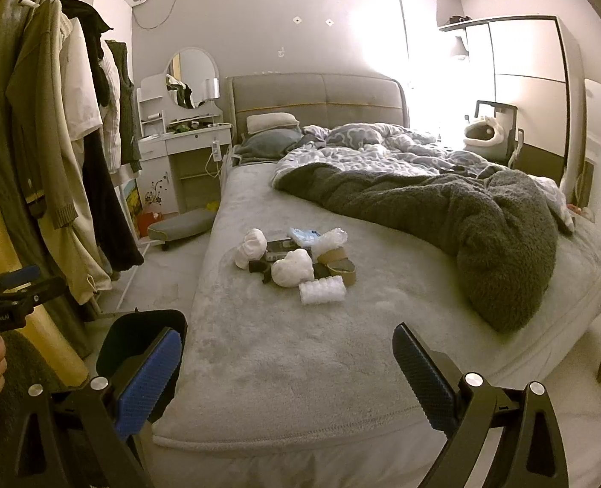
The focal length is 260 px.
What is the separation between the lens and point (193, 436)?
20.3 centimetres

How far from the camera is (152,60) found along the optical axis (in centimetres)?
150.5

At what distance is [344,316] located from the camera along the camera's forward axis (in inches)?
13.14

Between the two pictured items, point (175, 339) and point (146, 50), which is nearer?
point (175, 339)

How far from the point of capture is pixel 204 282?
443 millimetres

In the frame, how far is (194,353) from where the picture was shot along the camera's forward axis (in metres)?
0.29

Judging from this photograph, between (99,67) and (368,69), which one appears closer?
(99,67)

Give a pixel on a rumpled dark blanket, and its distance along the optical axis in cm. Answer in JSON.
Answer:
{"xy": [457, 228], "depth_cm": 37.5}

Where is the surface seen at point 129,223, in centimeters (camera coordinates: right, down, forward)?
(-103.5, -13.4, 135.6)

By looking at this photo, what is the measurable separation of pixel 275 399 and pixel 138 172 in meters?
1.40

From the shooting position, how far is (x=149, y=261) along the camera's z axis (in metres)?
1.34

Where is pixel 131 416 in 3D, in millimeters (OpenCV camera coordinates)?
(-53, 55, 57)

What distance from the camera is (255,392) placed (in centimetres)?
24.3

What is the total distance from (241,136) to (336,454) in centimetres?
194.7

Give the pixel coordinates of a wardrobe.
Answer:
(534, 90)

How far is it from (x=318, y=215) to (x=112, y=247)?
68.2cm

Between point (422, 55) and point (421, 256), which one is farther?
point (422, 55)

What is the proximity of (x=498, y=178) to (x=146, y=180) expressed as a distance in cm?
202.7

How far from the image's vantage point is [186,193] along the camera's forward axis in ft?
6.41

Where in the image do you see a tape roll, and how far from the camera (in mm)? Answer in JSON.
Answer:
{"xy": [336, 265], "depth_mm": 403}
